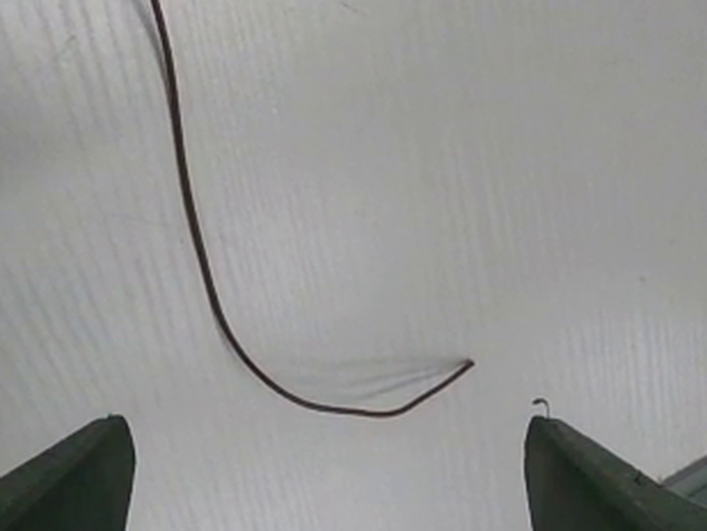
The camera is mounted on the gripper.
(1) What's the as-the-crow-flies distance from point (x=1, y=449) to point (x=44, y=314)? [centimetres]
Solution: 3.7
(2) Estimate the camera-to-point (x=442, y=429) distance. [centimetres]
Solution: 29.5
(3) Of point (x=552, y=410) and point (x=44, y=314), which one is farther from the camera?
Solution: point (x=552, y=410)
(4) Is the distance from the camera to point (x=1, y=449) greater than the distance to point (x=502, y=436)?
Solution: Nope
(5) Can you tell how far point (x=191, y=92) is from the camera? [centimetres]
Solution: 22.5
